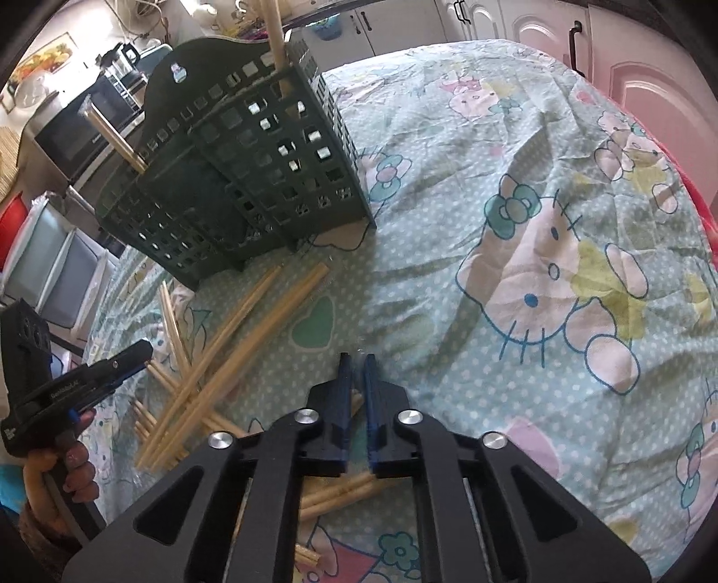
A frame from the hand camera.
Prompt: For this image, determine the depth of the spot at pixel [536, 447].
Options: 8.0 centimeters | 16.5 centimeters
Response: 8.0 centimeters

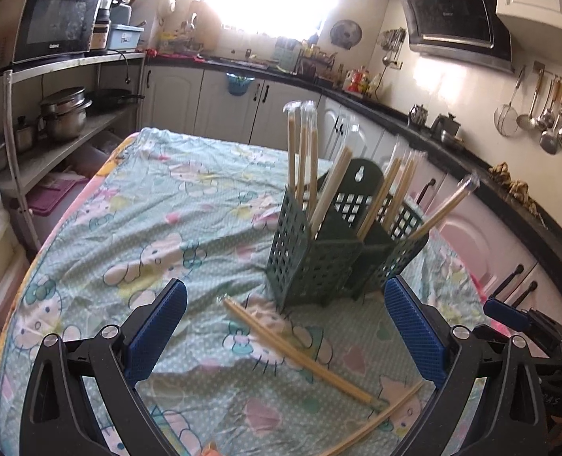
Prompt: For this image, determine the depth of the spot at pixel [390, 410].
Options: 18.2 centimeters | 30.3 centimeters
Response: 18.2 centimeters

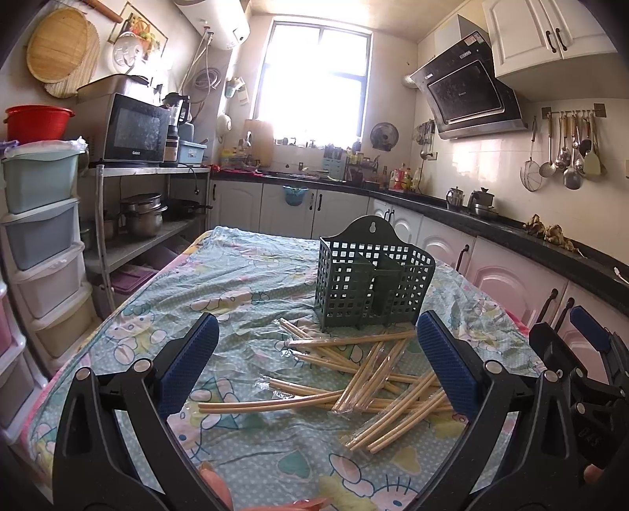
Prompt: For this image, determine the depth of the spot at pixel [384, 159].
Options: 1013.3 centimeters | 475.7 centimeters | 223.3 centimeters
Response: 223.3 centimeters

